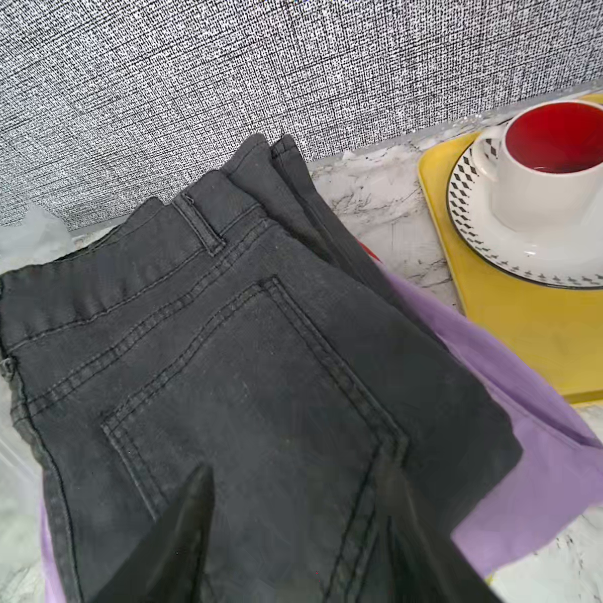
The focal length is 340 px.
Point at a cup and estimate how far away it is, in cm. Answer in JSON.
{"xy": [546, 158], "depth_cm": 32.9}
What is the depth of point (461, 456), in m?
0.128
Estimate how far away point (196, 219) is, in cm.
23.4
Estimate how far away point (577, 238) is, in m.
0.330
